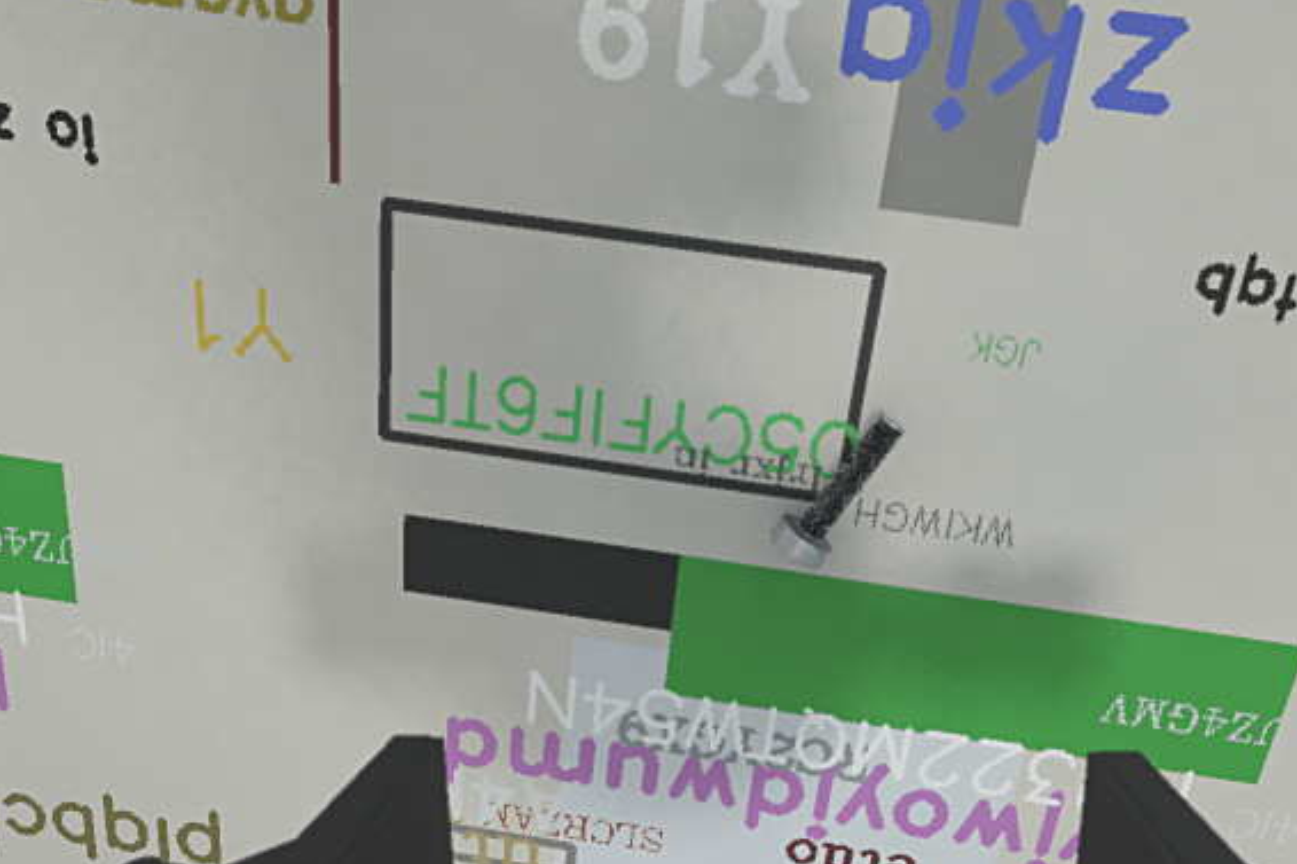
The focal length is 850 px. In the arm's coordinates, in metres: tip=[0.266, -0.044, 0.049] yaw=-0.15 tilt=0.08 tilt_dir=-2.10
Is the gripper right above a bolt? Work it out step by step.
Bolt: at (832, 498)
Where the gripper would land: (771, 566)
Offset right in the image ≈ 0.015 m
Offset up in the image ≈ 0.023 m
Image right, in the arm's axes = (cos(yaw), sin(yaw)) = (cos(-0.15), sin(-0.15)) = (0.989, -0.149)
Image up, in the arm's axes = (-sin(yaw), cos(yaw)) = (0.149, 0.989)
Move = offset right × image right + offset up × image up = 0.015 × (0.989, -0.149) + 0.023 × (0.149, 0.989) = (0.018, 0.021) m
New position = tip + move = (0.266, -0.044) + (0.018, 0.021) = (0.284, -0.023) m
Distance to move = √(0.018² + 0.021²) = 0.028 m
Lined up (within 0.02 m)? 0.028 ≥ 0.02, so no
